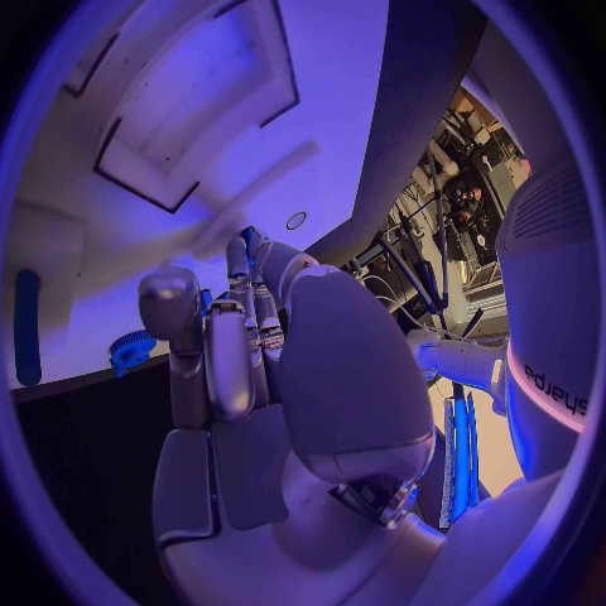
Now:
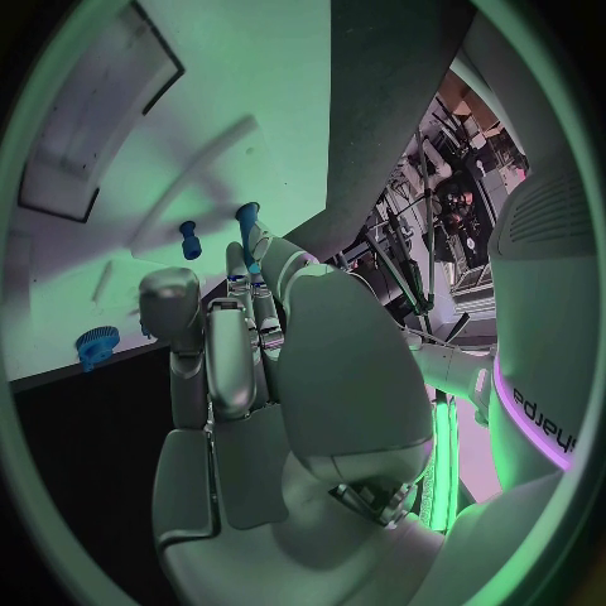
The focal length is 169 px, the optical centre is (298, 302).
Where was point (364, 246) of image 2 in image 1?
[377, 250]
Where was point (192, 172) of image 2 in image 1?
[261, 185]
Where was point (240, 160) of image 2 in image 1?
[299, 178]
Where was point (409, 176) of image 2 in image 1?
[417, 177]
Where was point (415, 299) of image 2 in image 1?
[431, 299]
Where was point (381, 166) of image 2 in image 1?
[399, 176]
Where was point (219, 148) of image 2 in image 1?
[285, 166]
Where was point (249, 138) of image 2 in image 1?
[308, 159]
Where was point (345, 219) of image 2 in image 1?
[365, 225]
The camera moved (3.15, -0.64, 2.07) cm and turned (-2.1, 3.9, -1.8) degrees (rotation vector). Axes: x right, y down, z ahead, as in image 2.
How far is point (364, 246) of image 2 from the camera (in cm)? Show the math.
In image 1: (377, 250)
Lens distortion: too large to triangulate
Depth by eye ≈ 125.7 cm
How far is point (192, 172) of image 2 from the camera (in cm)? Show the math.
In image 1: (261, 185)
Lens distortion: too large to triangulate
Depth by eye ≈ 7.4 cm
